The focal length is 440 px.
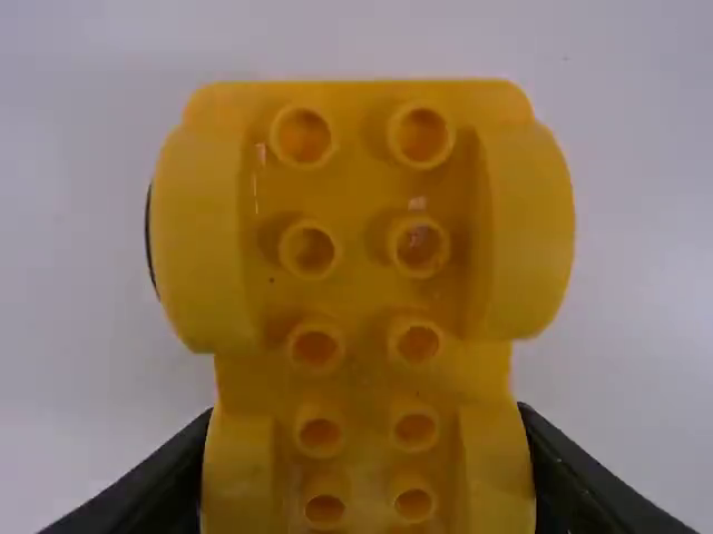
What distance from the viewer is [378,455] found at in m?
0.077

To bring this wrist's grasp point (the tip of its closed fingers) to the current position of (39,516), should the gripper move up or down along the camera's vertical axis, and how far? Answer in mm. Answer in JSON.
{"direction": "down", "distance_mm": 51}

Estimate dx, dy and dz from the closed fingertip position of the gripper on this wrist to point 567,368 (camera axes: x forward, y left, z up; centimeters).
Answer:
(4.2, -6.3, 0.4)

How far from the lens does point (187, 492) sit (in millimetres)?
72

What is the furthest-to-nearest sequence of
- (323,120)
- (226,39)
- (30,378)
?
(30,378), (226,39), (323,120)

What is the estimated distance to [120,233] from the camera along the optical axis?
0.427ft

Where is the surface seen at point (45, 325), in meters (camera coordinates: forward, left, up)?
(0.136, 0.102, -0.017)

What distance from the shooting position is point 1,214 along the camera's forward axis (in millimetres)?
130

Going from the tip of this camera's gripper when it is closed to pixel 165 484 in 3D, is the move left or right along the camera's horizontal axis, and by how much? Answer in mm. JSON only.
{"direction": "left", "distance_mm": 31}

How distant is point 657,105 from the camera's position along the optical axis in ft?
0.398

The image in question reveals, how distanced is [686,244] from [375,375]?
0.112 metres

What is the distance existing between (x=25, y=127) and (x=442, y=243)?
0.130 metres

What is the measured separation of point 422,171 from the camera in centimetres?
6.5

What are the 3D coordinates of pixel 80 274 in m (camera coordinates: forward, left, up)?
(0.133, 0.088, -0.001)

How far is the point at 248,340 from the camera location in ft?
0.209

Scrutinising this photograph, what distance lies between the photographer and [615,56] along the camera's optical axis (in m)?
0.119

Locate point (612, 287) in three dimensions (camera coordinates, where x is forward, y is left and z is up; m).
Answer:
(0.132, -0.075, -0.005)

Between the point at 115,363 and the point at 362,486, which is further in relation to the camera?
the point at 115,363

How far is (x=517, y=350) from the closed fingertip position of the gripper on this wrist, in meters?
0.063

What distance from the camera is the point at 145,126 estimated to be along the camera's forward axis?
0.124 meters

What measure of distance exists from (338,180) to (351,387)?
0.114 ft

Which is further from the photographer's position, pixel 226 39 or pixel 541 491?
pixel 226 39

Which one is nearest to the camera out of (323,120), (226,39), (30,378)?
(323,120)

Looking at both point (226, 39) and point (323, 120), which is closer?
point (323, 120)

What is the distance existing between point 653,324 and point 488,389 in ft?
0.293

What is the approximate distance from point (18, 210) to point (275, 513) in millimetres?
121
